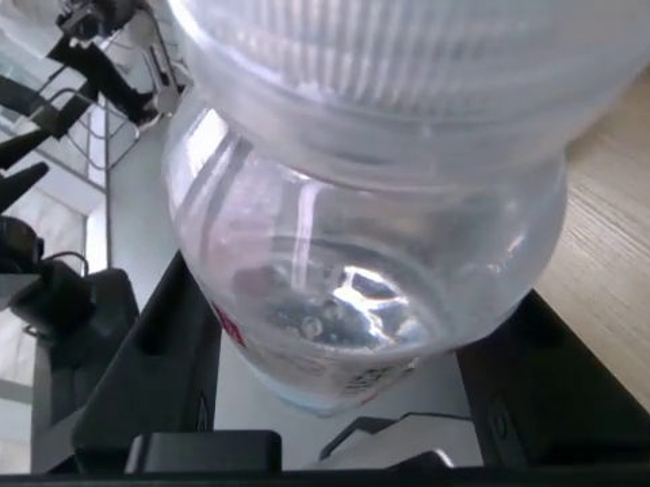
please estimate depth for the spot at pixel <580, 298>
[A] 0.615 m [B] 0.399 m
B
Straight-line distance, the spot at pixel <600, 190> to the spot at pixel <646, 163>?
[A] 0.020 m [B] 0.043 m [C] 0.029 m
B
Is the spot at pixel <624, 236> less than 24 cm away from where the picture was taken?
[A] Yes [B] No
B
